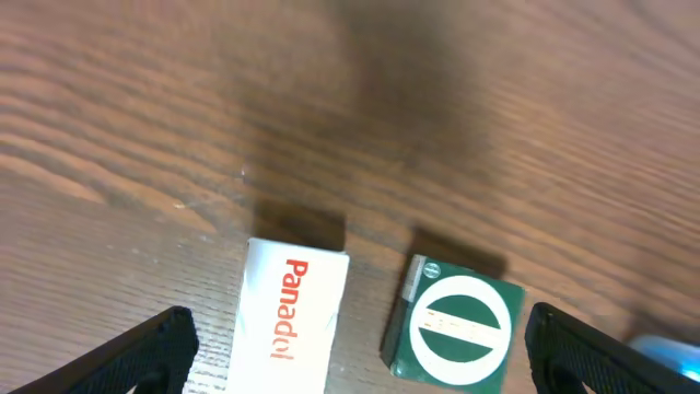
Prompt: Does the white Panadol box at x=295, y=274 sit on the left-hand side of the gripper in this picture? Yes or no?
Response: Yes.

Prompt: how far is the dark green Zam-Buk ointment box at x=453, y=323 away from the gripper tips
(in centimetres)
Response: 11.1 cm in a straight line.

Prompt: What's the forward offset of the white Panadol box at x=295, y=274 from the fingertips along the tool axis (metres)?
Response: That'd be 0.068 m.

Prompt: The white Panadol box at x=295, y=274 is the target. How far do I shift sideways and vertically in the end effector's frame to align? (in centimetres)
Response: Shift 2.7 cm left and 3.7 cm down.

